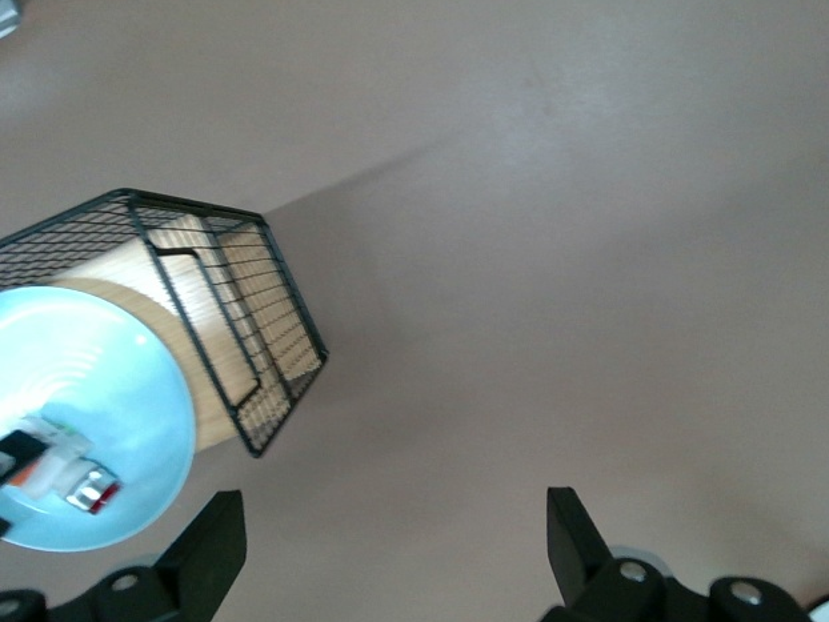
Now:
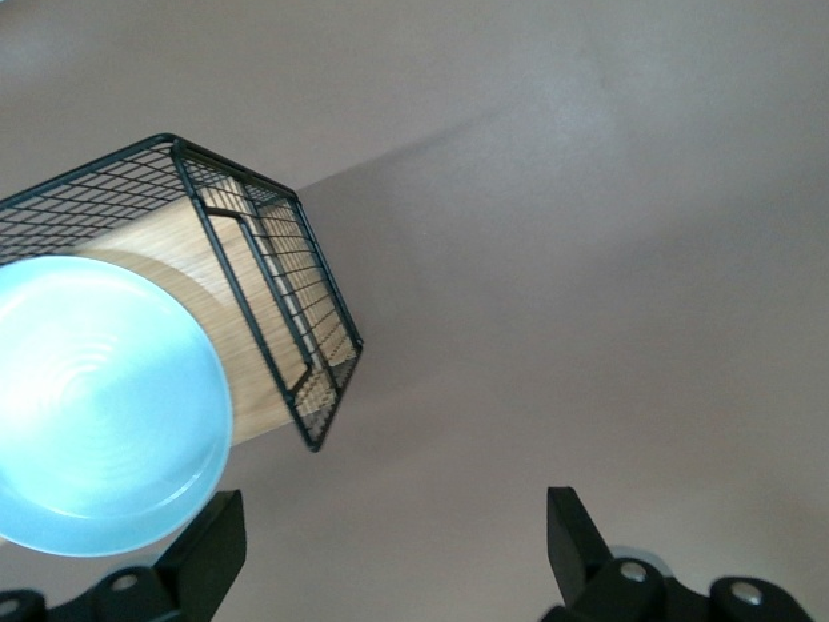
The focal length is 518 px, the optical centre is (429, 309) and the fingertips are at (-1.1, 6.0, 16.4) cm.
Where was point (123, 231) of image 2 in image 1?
[96, 261]
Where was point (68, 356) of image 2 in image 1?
[50, 371]
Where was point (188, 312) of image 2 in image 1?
[154, 333]
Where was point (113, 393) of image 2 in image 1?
[91, 404]
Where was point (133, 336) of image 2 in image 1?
[107, 354]
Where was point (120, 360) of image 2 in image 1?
[96, 374]
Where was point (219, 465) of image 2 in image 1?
[183, 469]
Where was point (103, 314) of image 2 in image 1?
[79, 335]
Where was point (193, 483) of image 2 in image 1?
[162, 485]
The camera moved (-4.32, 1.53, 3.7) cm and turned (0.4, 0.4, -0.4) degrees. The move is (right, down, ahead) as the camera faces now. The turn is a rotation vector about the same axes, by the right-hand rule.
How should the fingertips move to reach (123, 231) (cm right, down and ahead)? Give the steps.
Same point in image 1: (96, 261)
Lens distortion: small
Without the rotation = (96, 261) rotated by (-0.4, -0.4, 0.4) degrees = (91, 262)
Shift in x = 91 - 123 = -32 px
Pixels from centre = 91 - 429 = -338 px
Depth = (focal length × move right - pixels from centre × move ahead) / shift = (518 × (-4.32) - (-338) × 3.7) / (-32) = (-2237.76 - (-1250.6)) / (-32) = -987.16 / (-32) = 30.8 cm
Right of the camera ≈ -18.4 cm
Down from the camera ≈ -4.8 cm
From the fingertips = (right, down, depth) - fingertips = (-18.4, -4.8, 30.8) - (-1.1, 6.0, 16.4) = (-17.3, -10.8, 14.4) cm
Between the fingers? no
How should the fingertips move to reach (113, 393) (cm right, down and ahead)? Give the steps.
Same point in image 1: (91, 404)
Lens distortion: small, but the shift is too small to rely on once the turn is undone
Depth ≈ 31.6 cm
Right of the camera ≈ -19.5 cm
Down from the camera ≈ 5.2 cm
From the fingertips = (right, down, depth) - fingertips = (-19.5, 5.2, 31.6) - (-1.1, 6.0, 16.4) = (-18.4, -0.8, 15.2) cm
Between the fingers? no
